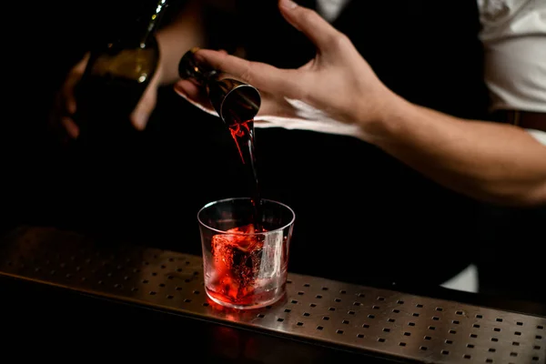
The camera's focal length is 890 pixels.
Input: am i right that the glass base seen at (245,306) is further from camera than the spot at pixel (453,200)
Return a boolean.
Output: false
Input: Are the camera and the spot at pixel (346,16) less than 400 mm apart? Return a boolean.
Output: false
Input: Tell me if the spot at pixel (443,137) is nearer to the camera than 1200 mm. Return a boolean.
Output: true
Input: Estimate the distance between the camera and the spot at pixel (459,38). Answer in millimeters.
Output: 963
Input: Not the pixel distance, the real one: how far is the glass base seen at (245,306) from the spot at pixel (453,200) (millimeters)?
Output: 403
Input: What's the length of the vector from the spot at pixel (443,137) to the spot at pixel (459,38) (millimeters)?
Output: 133
